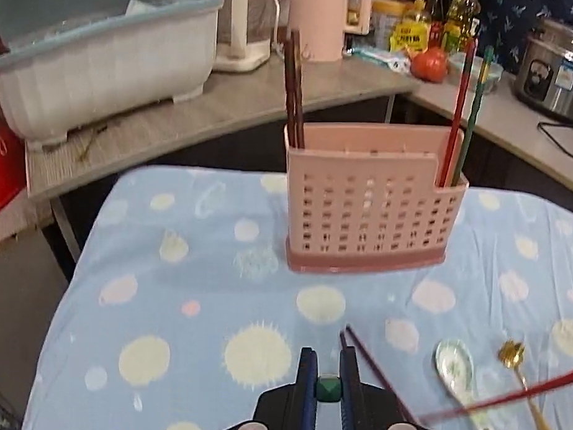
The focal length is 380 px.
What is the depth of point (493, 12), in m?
1.070
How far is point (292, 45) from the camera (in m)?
0.323
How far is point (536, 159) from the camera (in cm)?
64.9
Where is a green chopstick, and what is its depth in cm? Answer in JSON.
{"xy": [487, 58], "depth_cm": 33.2}
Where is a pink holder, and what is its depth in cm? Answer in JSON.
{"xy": [366, 204], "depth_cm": 37.0}
